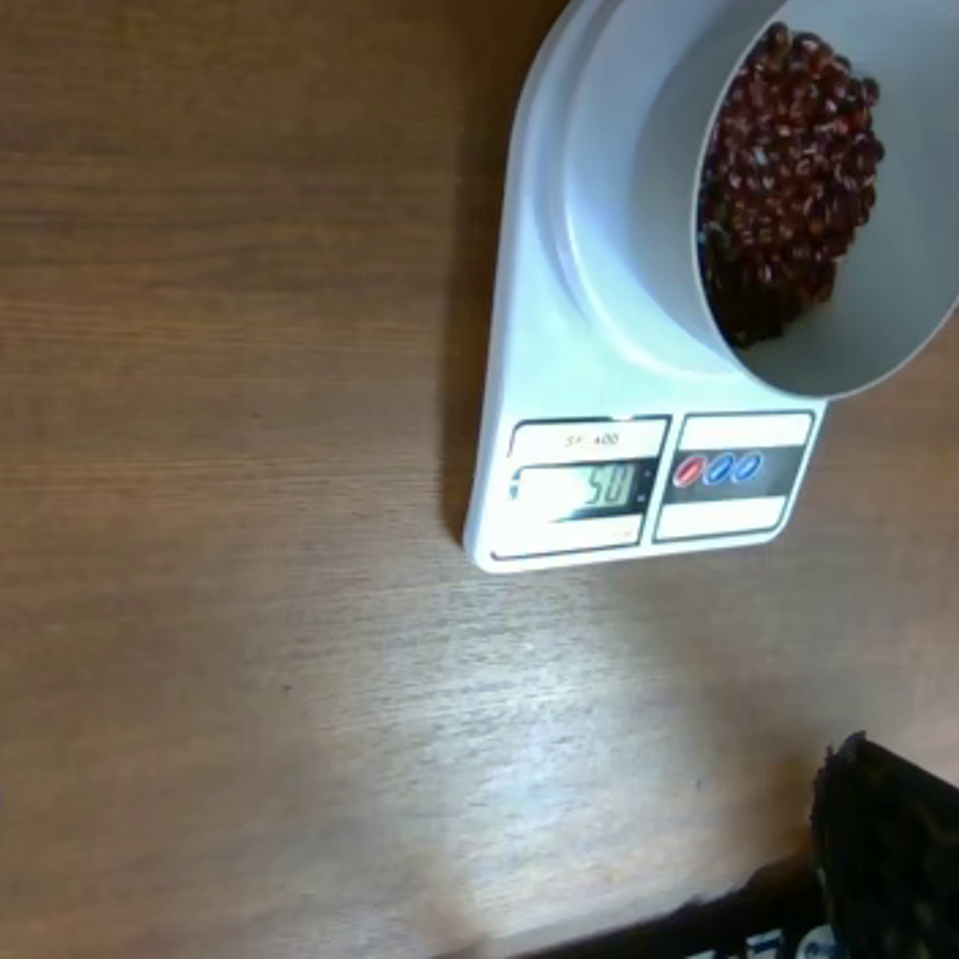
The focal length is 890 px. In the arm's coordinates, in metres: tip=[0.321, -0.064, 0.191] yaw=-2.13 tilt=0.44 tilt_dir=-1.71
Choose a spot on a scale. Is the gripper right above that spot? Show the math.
Scale: pixel (644, 450)
Spot straight below the gripper: (159, 405)
Error right in the picture ≈ 0.172 m
Error up in the picture ≈ -0.026 m
Picture right, in the arm's axes = (cos(yaw), sin(yaw)) = (cos(-2.13), sin(-2.13)) = (-0.531, -0.848)
Picture up, in the arm's axes = (-sin(yaw), cos(yaw)) = (0.848, -0.531)
Move = error right × picture right + error up × picture up = 0.172 × (-0.531, -0.848) + (-0.026) × (0.848, -0.531) = (-0.113, -0.132) m
Goal = tip + move = (0.321, -0.064) + (-0.113, -0.132) = (0.208, -0.196) m
Length of the move = √((-0.113)² + (-0.132)²) = 0.174 m
Lined up (within 0.02 m)? 0.174 ≥ 0.02, so no
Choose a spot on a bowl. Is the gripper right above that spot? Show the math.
Bowl: pixel (897, 23)
Spot straight below the gripper: (159, 405)
Error right in the picture ≈ 0.209 m
Error up in the picture ≈ 0.115 m
Picture right, in the arm's axes = (cos(yaw), sin(yaw)) = (cos(-2.13), sin(-2.13)) = (-0.531, -0.848)
Picture up, in the arm's axes = (-sin(yaw), cos(yaw)) = (0.848, -0.531)
Move = error right × picture right + error up × picture up = 0.209 × (-0.531, -0.848) + 0.115 × (0.848, -0.531) = (-0.013, -0.238) m
Goal = tip + move = (0.321, -0.064) + (-0.013, -0.238) = (0.308, -0.302) m
Length of the move = √((-0.013)² + (-0.238)²) = 0.238 m
Lined up (within 0.02 m)? 0.238 ≥ 0.02, so no
